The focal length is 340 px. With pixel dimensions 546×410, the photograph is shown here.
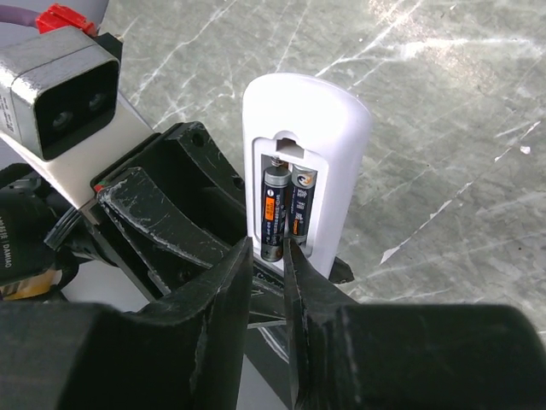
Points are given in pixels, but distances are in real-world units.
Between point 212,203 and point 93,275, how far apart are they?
0.509 metres

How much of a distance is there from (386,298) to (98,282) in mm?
495

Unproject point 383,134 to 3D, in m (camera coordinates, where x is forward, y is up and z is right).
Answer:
(0.307, 0.063, 0.095)

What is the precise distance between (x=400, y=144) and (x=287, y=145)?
0.212 meters

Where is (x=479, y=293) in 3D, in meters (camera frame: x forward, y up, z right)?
(0.286, -0.078, 0.173)

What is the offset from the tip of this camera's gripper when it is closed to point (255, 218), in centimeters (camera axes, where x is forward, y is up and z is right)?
(-0.3, 1.2, -0.5)

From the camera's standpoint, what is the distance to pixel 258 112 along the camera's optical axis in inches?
4.46

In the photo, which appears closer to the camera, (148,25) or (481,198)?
(481,198)

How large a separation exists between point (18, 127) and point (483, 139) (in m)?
0.303

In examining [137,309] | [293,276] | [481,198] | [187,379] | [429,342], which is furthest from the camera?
[137,309]

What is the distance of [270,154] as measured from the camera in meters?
0.120

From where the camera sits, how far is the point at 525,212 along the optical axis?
0.261 metres

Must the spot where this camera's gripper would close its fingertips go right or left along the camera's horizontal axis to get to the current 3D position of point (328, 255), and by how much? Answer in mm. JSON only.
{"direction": "right", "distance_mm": 27}

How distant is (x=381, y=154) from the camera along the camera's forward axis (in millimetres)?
311

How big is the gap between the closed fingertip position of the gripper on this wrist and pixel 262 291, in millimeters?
37

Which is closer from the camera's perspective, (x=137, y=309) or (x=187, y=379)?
(x=187, y=379)

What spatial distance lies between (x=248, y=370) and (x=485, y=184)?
0.353 m

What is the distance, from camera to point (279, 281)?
0.565 feet

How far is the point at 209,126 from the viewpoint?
0.412 m

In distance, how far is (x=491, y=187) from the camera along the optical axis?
10.62 inches

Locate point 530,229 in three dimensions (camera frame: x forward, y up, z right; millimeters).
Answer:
(261, -21, 197)

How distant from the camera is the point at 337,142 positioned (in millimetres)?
108

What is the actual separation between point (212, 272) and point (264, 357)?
36.0 centimetres

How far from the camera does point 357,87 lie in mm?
313

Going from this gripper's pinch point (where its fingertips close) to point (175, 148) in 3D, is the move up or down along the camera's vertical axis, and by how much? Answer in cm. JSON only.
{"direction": "up", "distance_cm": 4.7}

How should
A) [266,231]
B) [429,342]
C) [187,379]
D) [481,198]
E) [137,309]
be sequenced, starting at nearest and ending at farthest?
[429,342], [187,379], [266,231], [481,198], [137,309]

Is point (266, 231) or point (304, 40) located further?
point (304, 40)
